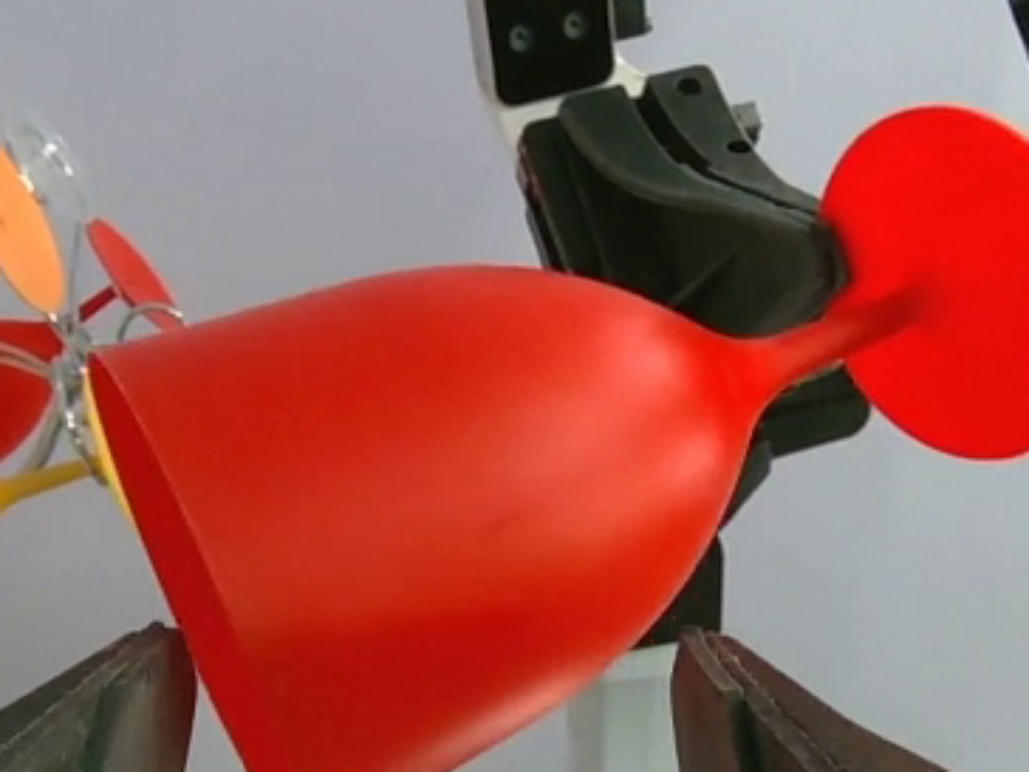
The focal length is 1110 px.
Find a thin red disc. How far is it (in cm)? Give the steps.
Location: (951, 207)
Opposite edges: (944, 106), (998, 455)
Size in pixels = sqrt((998 - 944)^2 + (455 - 106)^2) = 353 px
Physical size: about 7.2 cm
Depth = focal length * physical size / size in pixels = 1110 * 7.2 / 353 = 22.6 cm
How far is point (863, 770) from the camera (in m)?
0.10
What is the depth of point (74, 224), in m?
0.57
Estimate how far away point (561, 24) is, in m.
0.35
